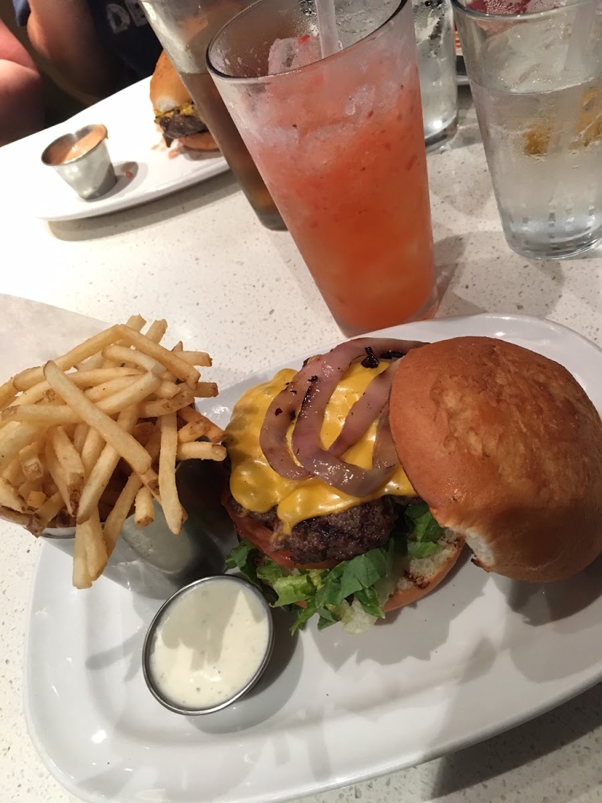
**Question:** Grasp planning: width of the grilled red onion ring at (312, 414)?
**Answer:** 7 cm.

**Question:** Tell me how wide the metal sauce cup at (217, 635) is.
**Answer:** 6 cm.

**Question:** Work out how far the beef patty at (336, 530) is from the camera's viewpoint.
**Answer:** 42 cm.

